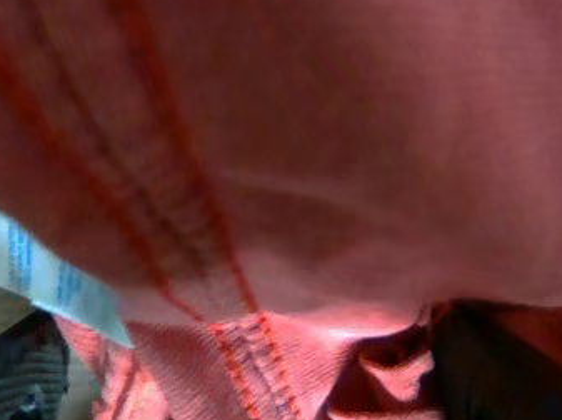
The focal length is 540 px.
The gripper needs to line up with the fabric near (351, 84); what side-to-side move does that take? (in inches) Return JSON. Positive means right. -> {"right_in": 0.6}
